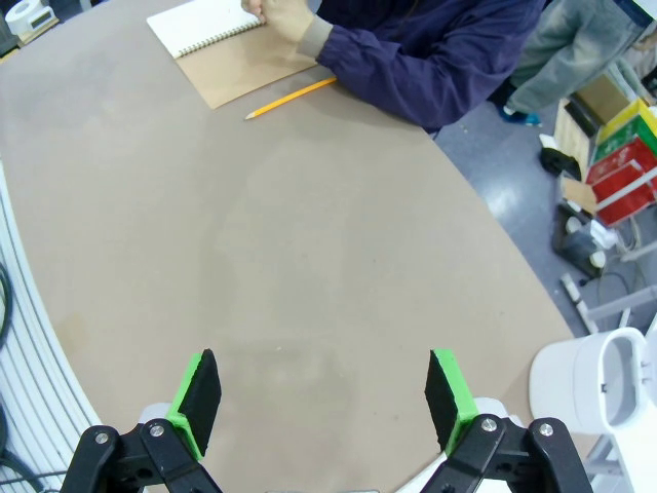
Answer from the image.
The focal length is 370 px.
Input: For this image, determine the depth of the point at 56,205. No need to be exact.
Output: It's about 406 mm away.
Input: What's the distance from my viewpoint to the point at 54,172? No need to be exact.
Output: Approximately 418 mm.
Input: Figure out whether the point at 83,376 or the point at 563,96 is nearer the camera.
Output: The point at 83,376 is in front.
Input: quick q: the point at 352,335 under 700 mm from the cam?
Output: Yes
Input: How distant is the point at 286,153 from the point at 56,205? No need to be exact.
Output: approx 329 mm
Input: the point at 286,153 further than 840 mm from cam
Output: No
